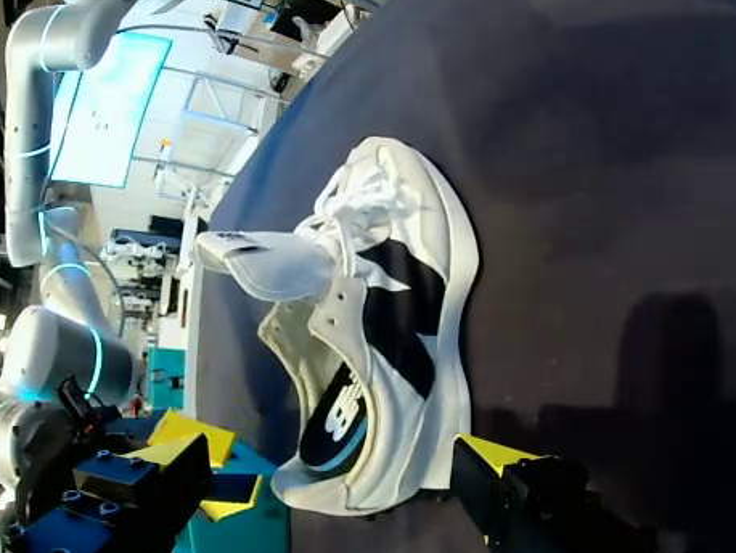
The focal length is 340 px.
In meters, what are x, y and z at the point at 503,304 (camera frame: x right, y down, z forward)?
(0.089, 0.017, 0.210)

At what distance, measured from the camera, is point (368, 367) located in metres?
0.18

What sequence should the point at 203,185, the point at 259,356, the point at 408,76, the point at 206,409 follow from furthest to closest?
the point at 203,185
the point at 206,409
the point at 259,356
the point at 408,76

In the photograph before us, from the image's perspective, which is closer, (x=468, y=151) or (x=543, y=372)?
(x=543, y=372)

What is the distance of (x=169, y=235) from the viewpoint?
148.33 inches

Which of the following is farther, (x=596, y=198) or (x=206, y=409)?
(x=206, y=409)

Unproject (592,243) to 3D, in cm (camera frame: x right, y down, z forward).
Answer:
(13.1, -2.2, 16.7)

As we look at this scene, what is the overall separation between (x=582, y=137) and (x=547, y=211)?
0.06 m

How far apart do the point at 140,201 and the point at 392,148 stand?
5094 millimetres

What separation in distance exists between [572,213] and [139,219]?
18.332 ft

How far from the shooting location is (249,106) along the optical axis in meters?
3.13

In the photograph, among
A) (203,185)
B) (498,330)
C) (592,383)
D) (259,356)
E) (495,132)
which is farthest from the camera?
(203,185)

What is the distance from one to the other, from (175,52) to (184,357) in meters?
3.07

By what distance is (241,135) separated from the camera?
11.284 ft

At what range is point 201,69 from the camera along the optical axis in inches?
107.85

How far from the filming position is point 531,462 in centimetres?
7.1

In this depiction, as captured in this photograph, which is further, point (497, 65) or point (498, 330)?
point (497, 65)

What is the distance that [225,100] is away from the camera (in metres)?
2.99

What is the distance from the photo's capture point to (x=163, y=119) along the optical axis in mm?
2964

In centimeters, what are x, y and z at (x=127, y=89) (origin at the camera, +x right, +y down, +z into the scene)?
(-139.8, -120.6, 145.3)

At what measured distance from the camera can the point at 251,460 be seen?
425 millimetres

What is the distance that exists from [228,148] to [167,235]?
133.5 centimetres

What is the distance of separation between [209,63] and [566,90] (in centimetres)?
370.0
